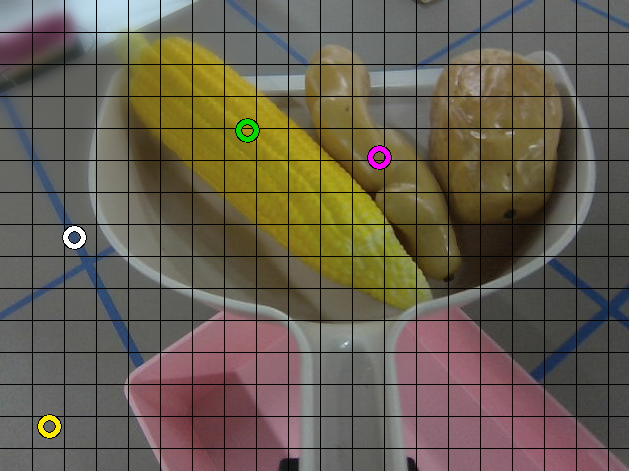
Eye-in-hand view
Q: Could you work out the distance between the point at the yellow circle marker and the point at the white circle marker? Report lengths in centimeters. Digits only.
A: 22.0
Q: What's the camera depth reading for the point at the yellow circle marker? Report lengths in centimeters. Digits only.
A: 44.1
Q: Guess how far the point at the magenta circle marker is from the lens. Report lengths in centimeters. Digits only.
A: 18.4
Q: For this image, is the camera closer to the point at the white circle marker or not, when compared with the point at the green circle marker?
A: No
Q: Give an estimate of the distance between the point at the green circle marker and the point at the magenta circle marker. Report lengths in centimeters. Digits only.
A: 5.4
